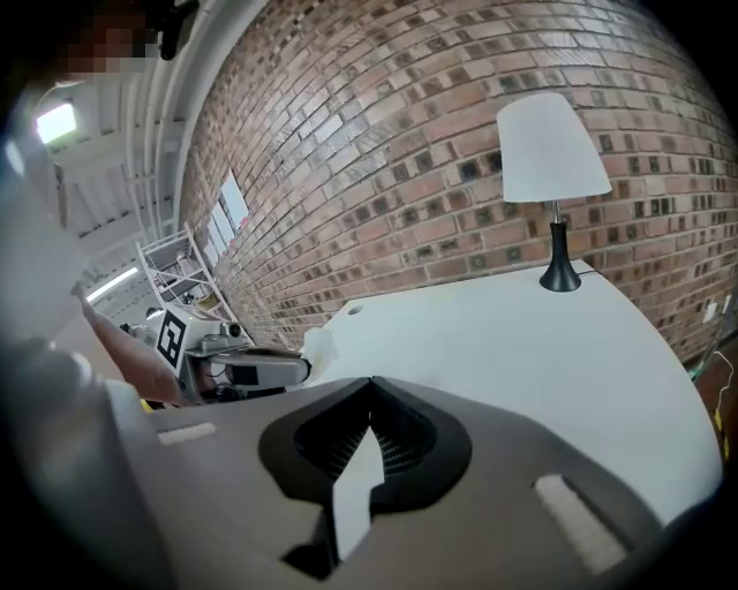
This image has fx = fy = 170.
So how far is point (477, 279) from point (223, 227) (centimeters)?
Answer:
Approximately 151.9 centimeters.
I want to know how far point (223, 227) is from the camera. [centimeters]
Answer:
96.6 centimeters or so.
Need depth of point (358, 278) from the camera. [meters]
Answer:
Depth: 0.662 meters.
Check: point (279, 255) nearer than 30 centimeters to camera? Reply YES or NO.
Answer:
NO
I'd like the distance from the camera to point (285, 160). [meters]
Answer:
That's 0.534 meters.
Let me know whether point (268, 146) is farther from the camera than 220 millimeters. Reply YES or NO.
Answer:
YES
